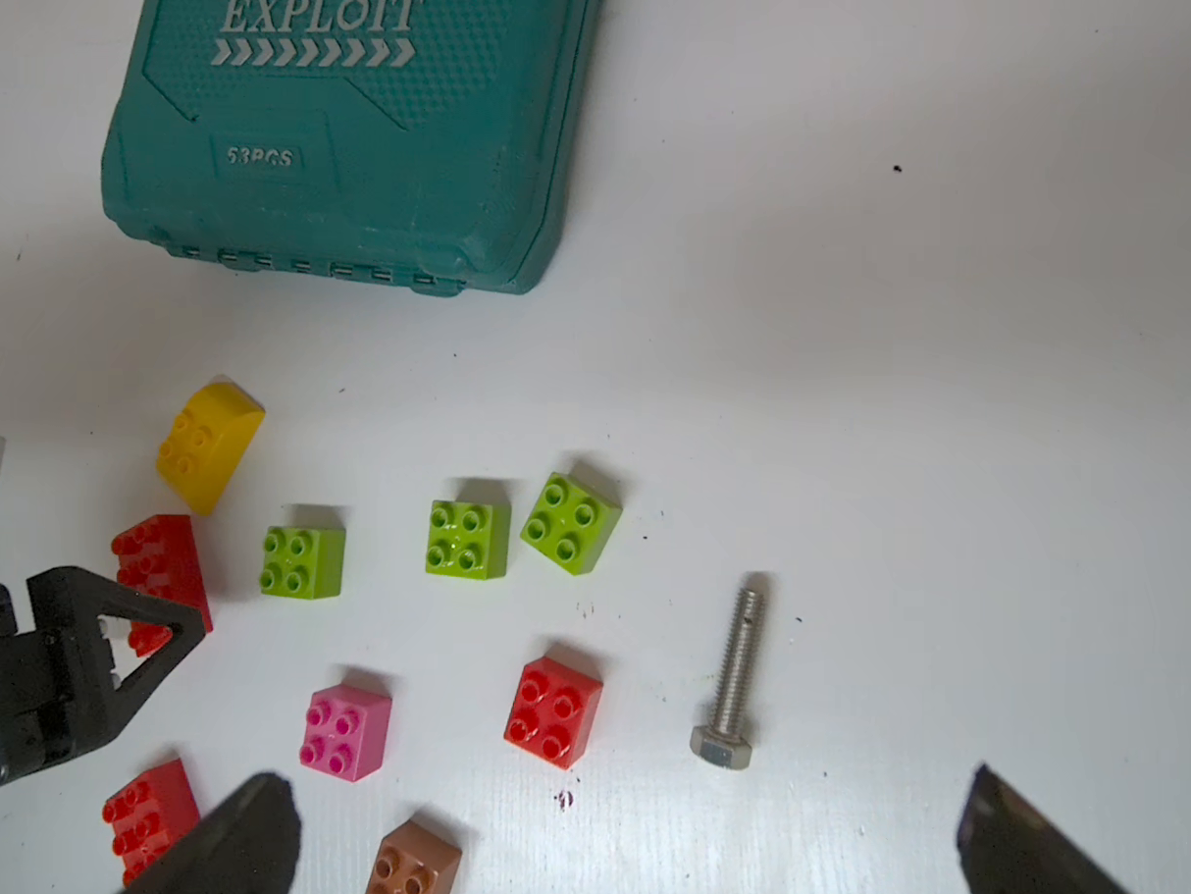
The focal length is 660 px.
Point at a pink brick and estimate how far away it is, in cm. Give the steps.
Location: (345, 737)
Opposite edges: (306, 726), (385, 740)
Apparent size = √((385 - 306)² + (740 - 726)²) = 80 px
True size ≈ 3.7 cm
Depth = focal length · true size / apparent size = 660 · 3.7 / 80 = 30.5 cm
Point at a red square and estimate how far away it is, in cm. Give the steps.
Location: (554, 705)
Opposite edges: (514, 700), (592, 723)
Apparent size = √((592 - 514)² + (723 - 700)²) = 81 px
True size ≈ 3.5 cm
Depth = focal length · true size / apparent size = 660 · 3.5 / 81 = 28.5 cm
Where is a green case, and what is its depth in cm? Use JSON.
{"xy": [345, 116], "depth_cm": 30.3}
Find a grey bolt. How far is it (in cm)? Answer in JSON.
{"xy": [718, 741], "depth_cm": 26.1}
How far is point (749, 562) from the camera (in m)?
0.283
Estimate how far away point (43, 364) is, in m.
0.412
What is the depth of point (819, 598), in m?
0.274
